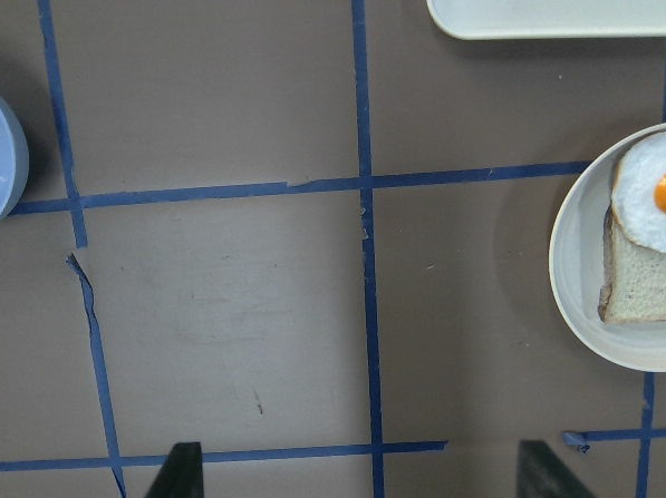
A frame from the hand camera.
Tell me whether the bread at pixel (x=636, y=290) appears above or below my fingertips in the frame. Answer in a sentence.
In the frame, the bread at pixel (x=636, y=290) is above the fingertips.

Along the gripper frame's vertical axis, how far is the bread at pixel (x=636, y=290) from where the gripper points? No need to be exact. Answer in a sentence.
Move 0.01 m up.

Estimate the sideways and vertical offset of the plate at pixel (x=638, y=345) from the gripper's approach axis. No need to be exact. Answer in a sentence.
Shift 0.26 m to the right and 0.04 m down.

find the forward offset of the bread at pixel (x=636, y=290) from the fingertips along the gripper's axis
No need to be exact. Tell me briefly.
0.26 m in the pointing direction.

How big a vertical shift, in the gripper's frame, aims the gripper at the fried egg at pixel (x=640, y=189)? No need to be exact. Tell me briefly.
0.09 m up in the tool frame.

